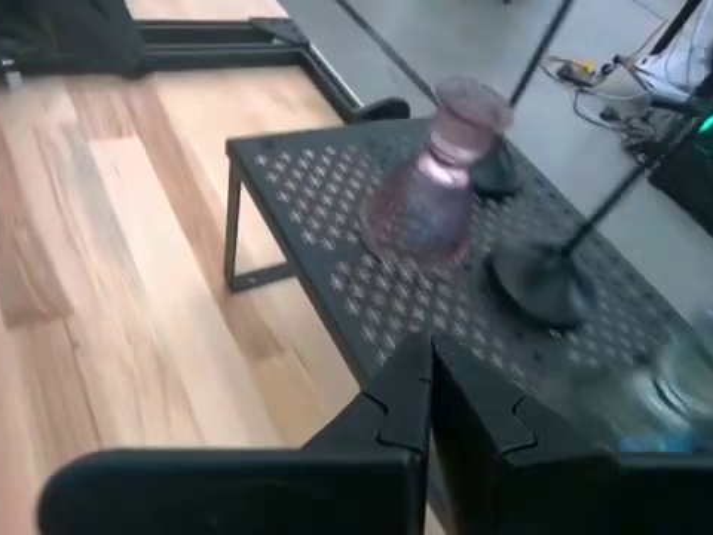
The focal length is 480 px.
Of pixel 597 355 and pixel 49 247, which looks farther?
pixel 49 247

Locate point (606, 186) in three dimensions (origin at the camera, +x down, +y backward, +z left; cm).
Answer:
(-40.0, -231.8, -123.6)

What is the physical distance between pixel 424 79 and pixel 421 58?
217 mm

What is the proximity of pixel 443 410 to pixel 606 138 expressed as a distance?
301.2 cm

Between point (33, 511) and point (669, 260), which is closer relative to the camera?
point (33, 511)

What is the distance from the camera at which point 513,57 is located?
117.53 inches

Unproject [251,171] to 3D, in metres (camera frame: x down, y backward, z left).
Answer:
(-0.055, -0.282, 0.060)

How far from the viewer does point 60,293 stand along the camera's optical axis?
1.156 feet

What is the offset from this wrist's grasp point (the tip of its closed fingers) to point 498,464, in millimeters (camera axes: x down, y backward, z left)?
(5, 50, -1)

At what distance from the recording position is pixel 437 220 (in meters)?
0.250

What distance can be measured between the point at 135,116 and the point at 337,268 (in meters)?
0.347

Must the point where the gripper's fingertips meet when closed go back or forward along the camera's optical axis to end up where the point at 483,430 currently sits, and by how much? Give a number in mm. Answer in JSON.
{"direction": "back", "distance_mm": 46}

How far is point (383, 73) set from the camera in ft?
7.984

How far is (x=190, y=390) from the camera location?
0.331 metres

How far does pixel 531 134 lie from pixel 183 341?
8.024 ft

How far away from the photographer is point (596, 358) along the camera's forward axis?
9.85 inches

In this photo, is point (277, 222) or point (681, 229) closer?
point (277, 222)

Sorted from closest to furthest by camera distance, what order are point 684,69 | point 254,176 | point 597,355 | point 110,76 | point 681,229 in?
point 597,355, point 254,176, point 110,76, point 681,229, point 684,69

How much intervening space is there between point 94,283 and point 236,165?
0.157 meters

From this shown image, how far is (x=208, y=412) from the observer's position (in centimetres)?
32.5

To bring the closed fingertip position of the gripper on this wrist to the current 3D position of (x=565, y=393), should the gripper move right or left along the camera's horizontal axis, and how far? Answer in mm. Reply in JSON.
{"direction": "right", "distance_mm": 85}

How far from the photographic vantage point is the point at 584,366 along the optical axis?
0.244m

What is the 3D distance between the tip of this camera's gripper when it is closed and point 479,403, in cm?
3.9

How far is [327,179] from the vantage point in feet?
0.966

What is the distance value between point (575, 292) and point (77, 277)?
34.0 cm

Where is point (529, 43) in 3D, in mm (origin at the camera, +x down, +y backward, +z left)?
(-1505, -3195, -1167)

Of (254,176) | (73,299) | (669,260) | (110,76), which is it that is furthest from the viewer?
(669,260)
